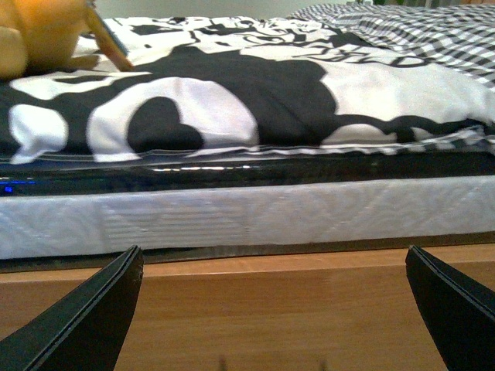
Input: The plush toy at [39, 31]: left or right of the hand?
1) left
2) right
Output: 1
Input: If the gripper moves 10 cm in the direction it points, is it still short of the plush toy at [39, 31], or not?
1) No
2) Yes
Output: 2
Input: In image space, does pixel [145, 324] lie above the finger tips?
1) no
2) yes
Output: 1
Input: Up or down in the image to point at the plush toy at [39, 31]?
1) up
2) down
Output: 1
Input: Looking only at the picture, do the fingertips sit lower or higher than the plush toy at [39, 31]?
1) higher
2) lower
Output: 2
